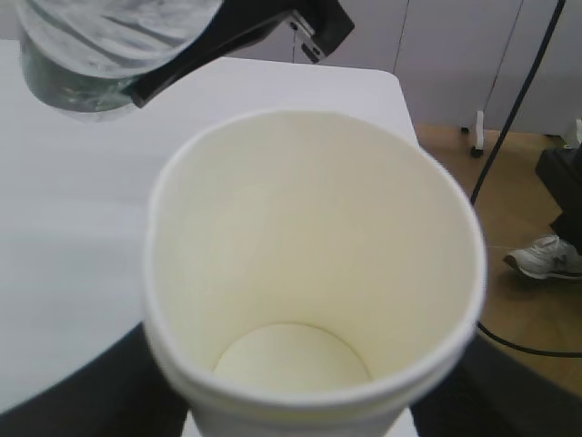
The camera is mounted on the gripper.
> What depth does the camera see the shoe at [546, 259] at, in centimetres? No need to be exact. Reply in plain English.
The range from the camera to the shoe at [546, 259] is 145 centimetres.
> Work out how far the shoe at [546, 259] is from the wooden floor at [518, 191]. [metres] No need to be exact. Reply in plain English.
Straight-line distance, the shoe at [546, 259] to the wooden floor at [518, 191]: 0.46 metres.
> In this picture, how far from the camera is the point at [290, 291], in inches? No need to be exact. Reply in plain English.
In camera coordinates, the point at [290, 291] has a depth of 5 inches.
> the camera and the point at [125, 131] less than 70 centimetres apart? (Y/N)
Y
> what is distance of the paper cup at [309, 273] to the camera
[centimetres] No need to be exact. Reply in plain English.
Looking through the camera, the paper cup at [309, 273] is about 13 centimetres away.
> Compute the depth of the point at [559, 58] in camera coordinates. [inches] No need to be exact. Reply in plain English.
From where the picture was taken, the point at [559, 58] is about 75 inches away.
